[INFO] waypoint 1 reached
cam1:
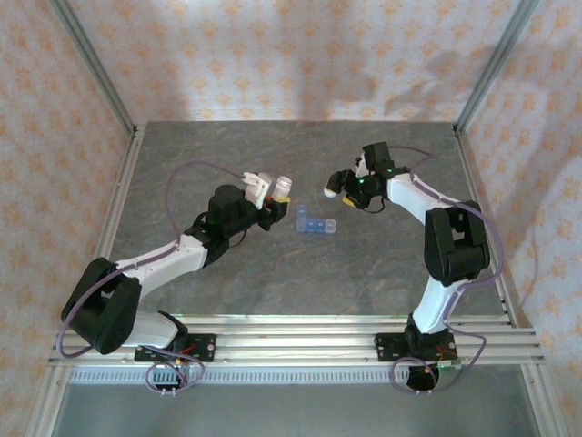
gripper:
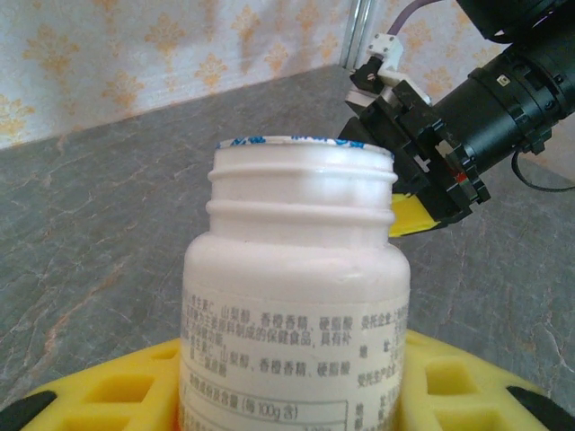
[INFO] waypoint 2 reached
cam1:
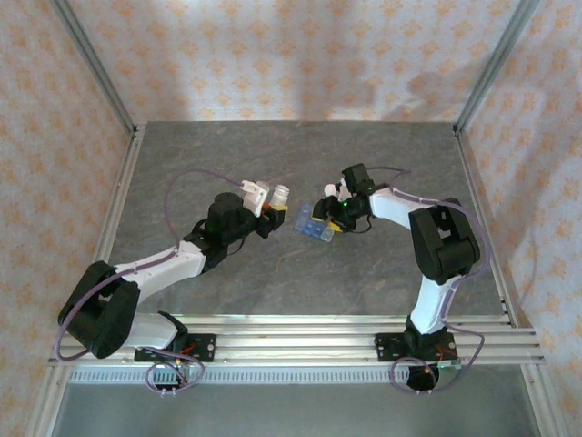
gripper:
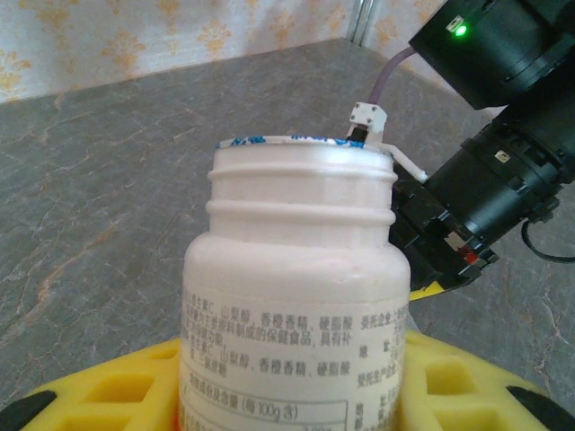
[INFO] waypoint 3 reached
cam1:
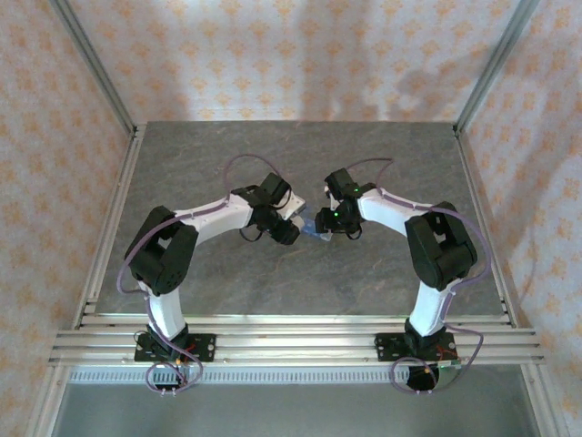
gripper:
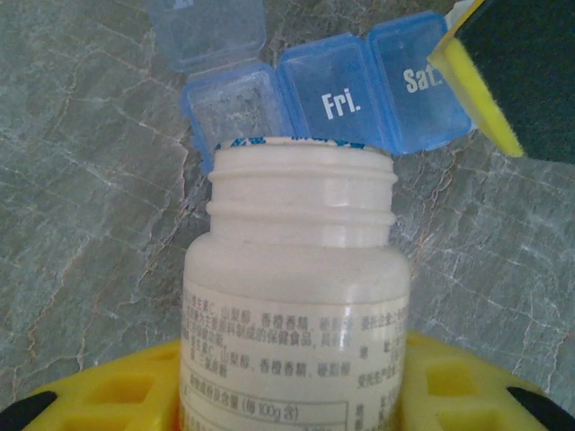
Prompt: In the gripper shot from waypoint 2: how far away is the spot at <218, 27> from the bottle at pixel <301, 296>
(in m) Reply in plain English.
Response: As the crow flies, the bottle at pixel <301, 296> to the spot at <218, 27> is 0.586 m.

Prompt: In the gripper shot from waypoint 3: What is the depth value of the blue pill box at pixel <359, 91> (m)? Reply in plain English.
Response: The estimated depth of the blue pill box at pixel <359, 91> from the camera is 0.104 m.

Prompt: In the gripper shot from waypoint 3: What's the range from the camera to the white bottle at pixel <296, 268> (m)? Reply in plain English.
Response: Relative to the camera, the white bottle at pixel <296, 268> sits at a depth of 0.057 m.

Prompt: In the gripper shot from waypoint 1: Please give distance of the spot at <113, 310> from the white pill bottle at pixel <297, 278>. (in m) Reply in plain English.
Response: The straight-line distance between the spot at <113, 310> and the white pill bottle at pixel <297, 278> is 0.282 m.

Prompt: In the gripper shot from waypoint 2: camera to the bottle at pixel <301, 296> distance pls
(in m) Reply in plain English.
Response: The distance from the camera to the bottle at pixel <301, 296> is 0.055 m.

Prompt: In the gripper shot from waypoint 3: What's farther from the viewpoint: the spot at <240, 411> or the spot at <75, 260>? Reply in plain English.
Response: Between the spot at <240, 411> and the spot at <75, 260>, the one lying at greater depth is the spot at <75, 260>.

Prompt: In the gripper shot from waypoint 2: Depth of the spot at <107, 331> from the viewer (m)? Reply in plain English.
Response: The spot at <107, 331> sits 0.249 m from the camera.

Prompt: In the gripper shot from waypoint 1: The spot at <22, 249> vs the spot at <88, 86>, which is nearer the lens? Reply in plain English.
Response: Of the spot at <88, 86> and the spot at <22, 249>, the one nearer the lens is the spot at <22, 249>.

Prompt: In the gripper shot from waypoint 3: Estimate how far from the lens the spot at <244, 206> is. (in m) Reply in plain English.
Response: The image puts the spot at <244, 206> at a depth of 0.062 m.

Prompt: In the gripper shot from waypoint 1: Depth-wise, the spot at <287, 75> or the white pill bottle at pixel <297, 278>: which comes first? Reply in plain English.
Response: The nearer to the camera, of the spot at <287, 75> and the white pill bottle at pixel <297, 278>, is the white pill bottle at pixel <297, 278>.

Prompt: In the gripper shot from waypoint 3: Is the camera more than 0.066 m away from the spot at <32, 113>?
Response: Yes.

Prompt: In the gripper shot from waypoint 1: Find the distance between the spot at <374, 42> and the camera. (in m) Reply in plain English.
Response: The depth of the spot at <374, 42> is 0.266 m.

